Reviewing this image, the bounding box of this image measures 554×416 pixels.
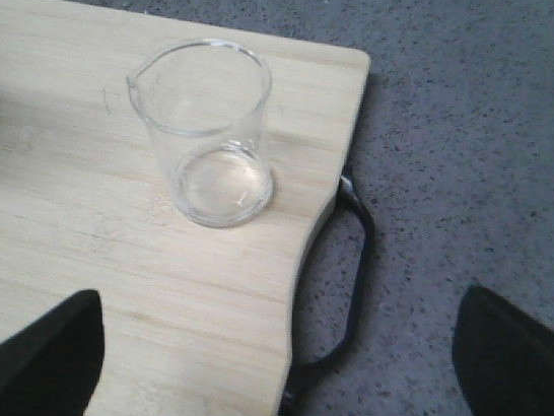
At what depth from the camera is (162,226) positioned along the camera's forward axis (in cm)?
20.8

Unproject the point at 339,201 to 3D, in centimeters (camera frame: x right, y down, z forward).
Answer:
(2.8, -0.3, 22.6)

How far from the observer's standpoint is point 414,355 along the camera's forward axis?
7.59 inches

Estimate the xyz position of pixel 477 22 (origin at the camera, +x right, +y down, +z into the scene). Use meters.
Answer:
(0.129, -0.119, 0.314)

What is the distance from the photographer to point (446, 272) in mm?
213

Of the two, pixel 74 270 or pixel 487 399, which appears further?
pixel 74 270

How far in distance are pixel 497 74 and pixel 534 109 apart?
1.24 inches

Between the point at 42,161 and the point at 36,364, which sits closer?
the point at 36,364

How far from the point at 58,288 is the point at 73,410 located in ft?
0.385

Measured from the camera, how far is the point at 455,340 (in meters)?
0.102

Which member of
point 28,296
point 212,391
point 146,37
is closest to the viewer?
point 212,391

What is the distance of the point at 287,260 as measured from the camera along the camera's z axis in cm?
19.7

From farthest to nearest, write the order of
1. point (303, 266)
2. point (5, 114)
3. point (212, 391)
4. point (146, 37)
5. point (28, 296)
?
point (146, 37), point (5, 114), point (303, 266), point (28, 296), point (212, 391)

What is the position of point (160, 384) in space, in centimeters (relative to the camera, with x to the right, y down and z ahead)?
(-3.9, 5.9, 17.2)

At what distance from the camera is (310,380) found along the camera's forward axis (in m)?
0.178

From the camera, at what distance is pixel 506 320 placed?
0.096 metres

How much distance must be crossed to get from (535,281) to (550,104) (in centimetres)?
11.4

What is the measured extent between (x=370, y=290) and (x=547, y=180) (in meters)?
0.109

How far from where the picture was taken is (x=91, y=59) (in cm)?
27.1

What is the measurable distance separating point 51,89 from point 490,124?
230 mm

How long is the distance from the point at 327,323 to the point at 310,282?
0.019 metres

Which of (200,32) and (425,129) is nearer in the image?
(425,129)

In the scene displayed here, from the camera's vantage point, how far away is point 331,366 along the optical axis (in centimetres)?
18.1
